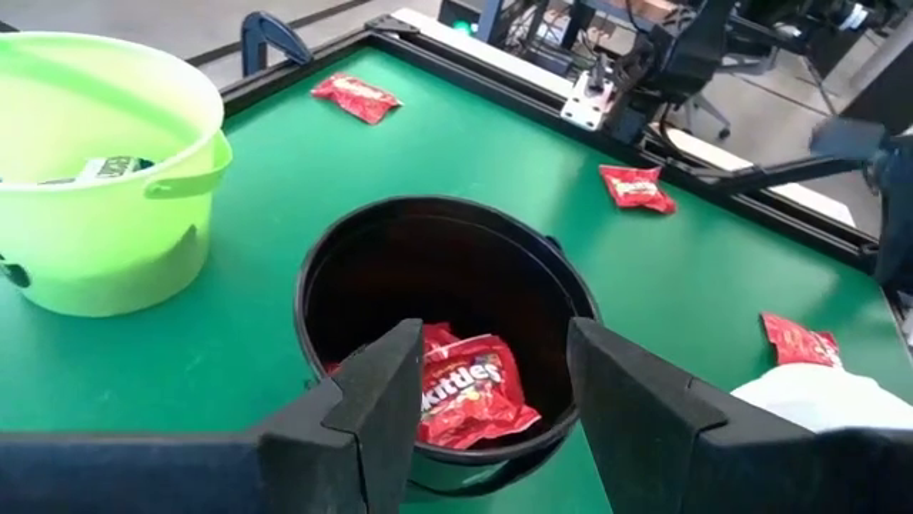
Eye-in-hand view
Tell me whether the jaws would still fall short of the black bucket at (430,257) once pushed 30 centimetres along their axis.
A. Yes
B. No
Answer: B.
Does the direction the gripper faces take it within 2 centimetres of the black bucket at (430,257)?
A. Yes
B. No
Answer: B.
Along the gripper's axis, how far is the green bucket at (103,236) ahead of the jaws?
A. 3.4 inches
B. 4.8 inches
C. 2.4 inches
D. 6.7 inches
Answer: B.
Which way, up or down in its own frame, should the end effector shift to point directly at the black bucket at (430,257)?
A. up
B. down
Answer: B.
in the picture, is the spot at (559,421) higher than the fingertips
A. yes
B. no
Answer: B.
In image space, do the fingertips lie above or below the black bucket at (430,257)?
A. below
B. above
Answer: A.
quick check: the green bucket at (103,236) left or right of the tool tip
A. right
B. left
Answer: B.
